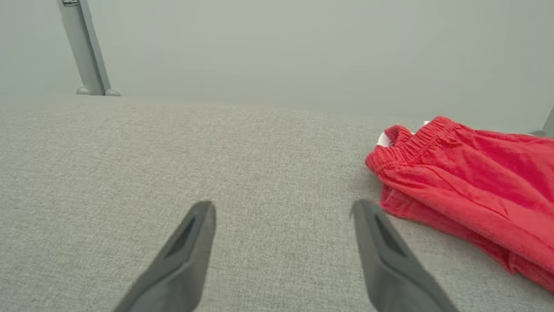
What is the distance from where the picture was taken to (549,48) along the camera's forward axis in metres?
0.611

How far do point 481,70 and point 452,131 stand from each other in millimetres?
440

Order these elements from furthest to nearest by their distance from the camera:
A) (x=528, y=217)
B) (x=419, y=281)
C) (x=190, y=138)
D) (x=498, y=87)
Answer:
(x=498, y=87) > (x=190, y=138) > (x=528, y=217) > (x=419, y=281)

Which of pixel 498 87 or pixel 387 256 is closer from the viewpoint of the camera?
pixel 387 256

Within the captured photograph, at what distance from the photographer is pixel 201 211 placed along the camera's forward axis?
3.91 inches

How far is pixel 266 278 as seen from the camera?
0.211 metres

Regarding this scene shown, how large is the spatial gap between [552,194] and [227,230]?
0.245 meters

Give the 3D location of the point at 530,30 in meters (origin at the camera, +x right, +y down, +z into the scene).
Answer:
(0.427, -0.210, 0.602)

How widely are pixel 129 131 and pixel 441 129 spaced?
297mm

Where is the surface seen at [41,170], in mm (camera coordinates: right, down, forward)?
(-203, 13, 300)

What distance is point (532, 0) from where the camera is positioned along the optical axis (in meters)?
0.581

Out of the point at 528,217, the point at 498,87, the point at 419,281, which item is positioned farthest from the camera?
the point at 498,87

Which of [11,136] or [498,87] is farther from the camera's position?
[498,87]

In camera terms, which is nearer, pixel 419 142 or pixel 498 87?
pixel 419 142

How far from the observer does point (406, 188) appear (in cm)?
24.7

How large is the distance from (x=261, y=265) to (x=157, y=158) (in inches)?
6.09

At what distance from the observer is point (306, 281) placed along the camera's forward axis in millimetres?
210

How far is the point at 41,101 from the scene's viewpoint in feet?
1.462

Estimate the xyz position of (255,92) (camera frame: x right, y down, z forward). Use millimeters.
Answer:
(-43, -131, 751)

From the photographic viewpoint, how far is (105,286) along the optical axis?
0.205 metres

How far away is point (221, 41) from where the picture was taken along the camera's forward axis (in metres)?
0.711

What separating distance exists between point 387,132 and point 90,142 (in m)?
0.286

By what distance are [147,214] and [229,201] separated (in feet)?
0.199
